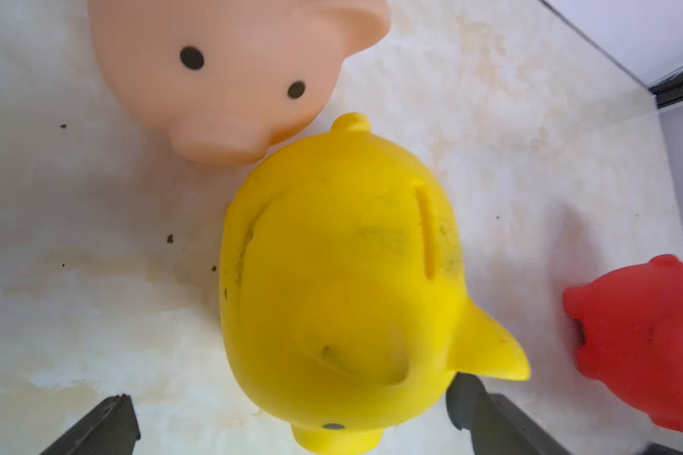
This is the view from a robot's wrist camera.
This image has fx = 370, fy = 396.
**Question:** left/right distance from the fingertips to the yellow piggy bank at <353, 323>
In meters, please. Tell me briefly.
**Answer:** About 0.015 m right, I think.

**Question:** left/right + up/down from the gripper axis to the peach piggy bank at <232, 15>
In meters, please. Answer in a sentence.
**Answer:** Go 0.020 m left and 0.087 m up.

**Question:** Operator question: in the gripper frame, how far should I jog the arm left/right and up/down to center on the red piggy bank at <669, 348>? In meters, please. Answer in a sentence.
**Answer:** You'd move 0.270 m right and 0.119 m down.

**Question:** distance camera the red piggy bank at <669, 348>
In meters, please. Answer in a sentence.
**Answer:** I'd say 0.270 m.

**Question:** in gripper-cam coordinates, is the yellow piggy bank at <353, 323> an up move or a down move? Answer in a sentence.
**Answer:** Move up in the image.

